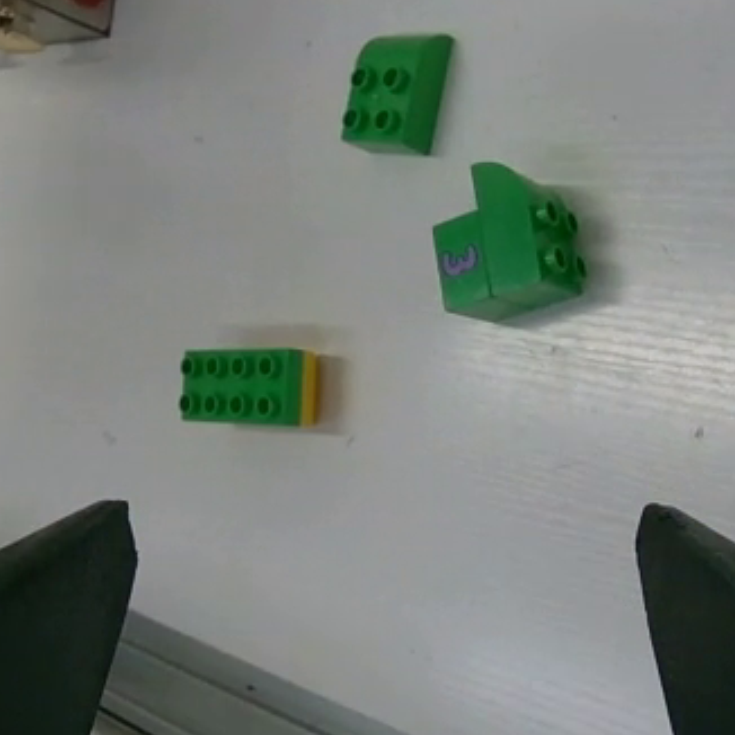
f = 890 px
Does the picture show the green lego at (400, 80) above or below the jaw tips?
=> above
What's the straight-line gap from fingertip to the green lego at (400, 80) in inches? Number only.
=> 9.2
